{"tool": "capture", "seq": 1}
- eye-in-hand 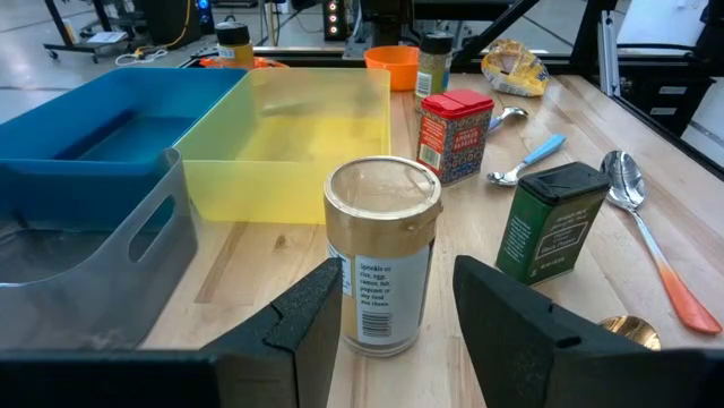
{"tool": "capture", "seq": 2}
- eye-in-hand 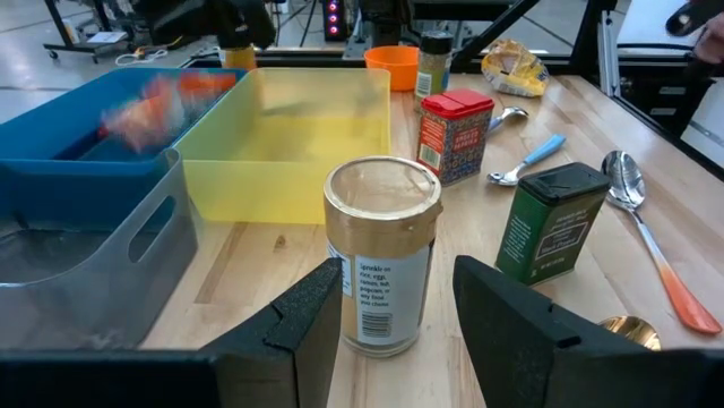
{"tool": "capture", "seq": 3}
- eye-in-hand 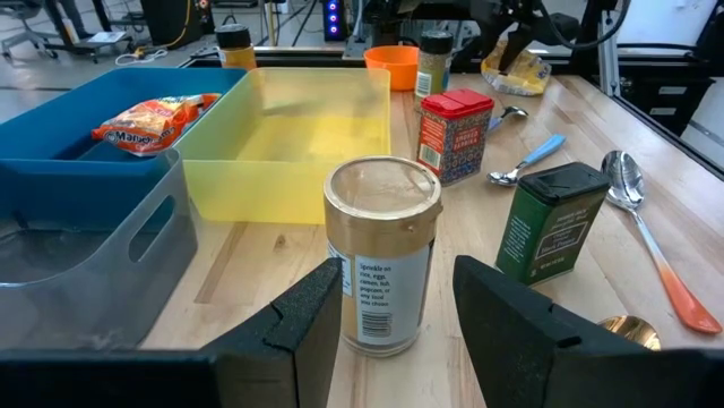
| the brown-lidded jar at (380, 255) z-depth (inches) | 6.9 |
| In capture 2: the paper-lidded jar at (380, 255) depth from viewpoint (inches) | 6.9 |
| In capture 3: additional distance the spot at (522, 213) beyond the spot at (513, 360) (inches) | 6.9 |
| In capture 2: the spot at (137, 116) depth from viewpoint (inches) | 16.8 |
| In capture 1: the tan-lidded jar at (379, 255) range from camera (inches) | 6.9 |
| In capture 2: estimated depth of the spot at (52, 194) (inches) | 12.0 |
